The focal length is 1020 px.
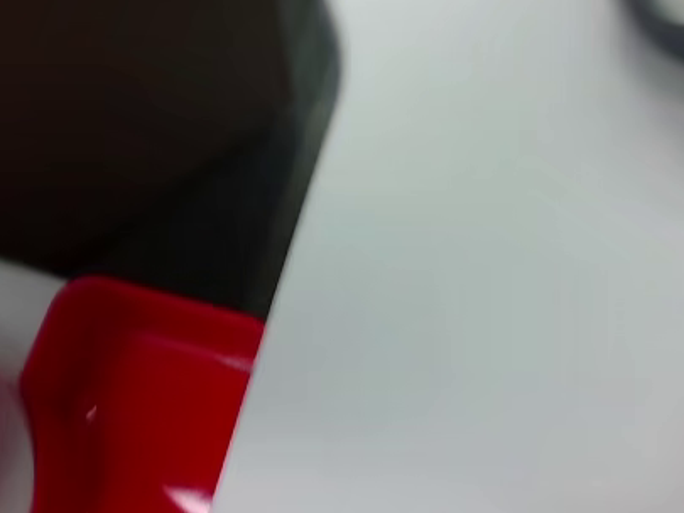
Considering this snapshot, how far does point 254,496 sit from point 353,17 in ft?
0.459

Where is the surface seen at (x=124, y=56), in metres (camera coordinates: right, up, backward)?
(-0.192, 0.177, -0.902)

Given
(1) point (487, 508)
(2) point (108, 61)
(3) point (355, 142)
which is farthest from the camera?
(2) point (108, 61)

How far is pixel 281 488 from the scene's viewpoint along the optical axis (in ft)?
0.835

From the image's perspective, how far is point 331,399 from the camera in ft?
0.858

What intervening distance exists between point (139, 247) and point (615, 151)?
94.6cm

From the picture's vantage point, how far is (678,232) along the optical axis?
10.64 inches

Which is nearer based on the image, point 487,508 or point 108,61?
point 487,508

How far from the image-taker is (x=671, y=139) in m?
0.280

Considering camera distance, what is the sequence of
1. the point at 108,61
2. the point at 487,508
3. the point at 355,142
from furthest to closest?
the point at 108,61
the point at 355,142
the point at 487,508

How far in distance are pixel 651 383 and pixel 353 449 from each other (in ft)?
0.249

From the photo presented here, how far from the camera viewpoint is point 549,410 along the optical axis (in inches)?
10.10

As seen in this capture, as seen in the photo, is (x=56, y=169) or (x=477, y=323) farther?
(x=56, y=169)

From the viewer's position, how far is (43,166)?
938 mm

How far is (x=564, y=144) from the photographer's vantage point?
0.281 m

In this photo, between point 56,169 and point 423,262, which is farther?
point 56,169

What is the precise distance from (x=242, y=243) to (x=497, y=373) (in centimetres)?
92.0

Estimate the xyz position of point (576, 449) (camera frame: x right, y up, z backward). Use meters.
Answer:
(0.057, -0.047, -0.253)

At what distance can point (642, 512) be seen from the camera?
24.6 centimetres

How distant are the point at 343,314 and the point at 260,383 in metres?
0.028

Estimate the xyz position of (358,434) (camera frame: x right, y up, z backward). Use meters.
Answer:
(0.004, -0.045, -0.258)

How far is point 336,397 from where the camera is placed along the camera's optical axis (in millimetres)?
262

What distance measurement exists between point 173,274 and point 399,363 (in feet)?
3.013
